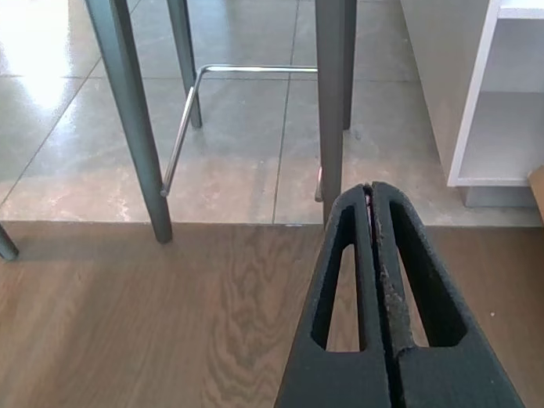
Seen from the camera, the spot at pixel 131,204 lies at a depth of 46.9 in.
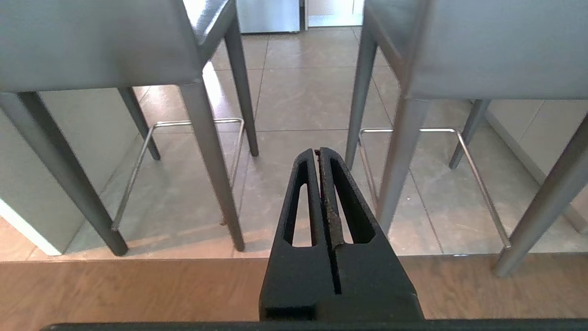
Seen from the camera, the spot at pixel 246,298 lies at a depth of 31.0 in.
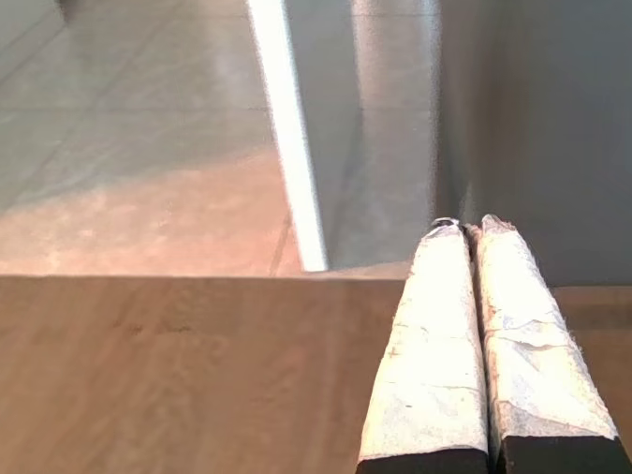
Seen from the camera, the spot at pixel 360,63 lies at a depth of 70.7 in.
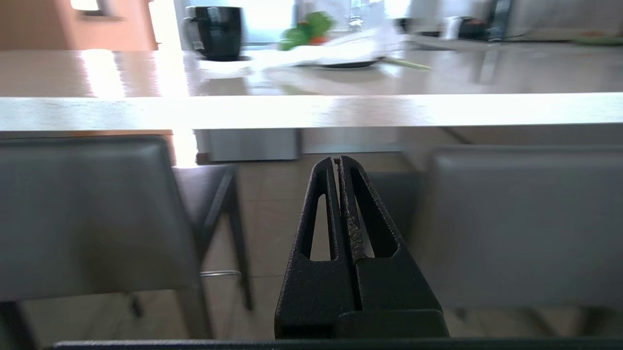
Seen from the camera, the spot at pixel 111,203 lies at a depth of 17.1 in.
